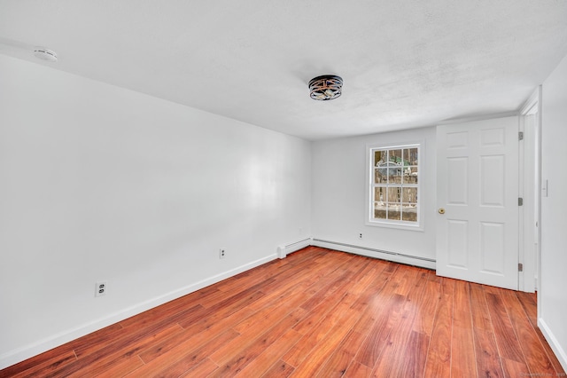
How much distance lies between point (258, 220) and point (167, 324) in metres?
1.91

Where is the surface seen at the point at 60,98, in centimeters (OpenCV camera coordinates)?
(-185, -75, 196)

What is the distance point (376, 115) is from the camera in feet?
10.2

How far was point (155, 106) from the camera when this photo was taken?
2.54 metres

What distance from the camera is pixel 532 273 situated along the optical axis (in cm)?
284

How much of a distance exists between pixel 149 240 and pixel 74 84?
156 cm

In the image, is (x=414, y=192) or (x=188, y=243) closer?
(x=188, y=243)

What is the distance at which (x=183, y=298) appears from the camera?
2.74m

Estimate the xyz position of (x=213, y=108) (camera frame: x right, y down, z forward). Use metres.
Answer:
(-0.87, -0.99, 2.93)

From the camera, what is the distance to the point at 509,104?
2.65 metres

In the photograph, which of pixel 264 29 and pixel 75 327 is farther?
pixel 75 327

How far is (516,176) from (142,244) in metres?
4.45

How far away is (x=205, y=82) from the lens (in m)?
2.17

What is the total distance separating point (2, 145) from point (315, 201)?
171 inches

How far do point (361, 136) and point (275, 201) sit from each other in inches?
79.1

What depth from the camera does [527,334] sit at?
6.76 ft

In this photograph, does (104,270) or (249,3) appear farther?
(104,270)

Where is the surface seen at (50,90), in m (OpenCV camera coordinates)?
(-1.88, -0.80, 1.92)

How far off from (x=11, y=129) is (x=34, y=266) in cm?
105

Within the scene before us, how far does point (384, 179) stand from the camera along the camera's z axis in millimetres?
4301

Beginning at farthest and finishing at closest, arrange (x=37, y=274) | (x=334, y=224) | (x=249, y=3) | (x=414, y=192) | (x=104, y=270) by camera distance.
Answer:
(x=334, y=224), (x=414, y=192), (x=104, y=270), (x=37, y=274), (x=249, y=3)

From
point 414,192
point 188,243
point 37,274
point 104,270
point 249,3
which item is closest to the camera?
point 249,3

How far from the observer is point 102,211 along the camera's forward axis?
2180mm
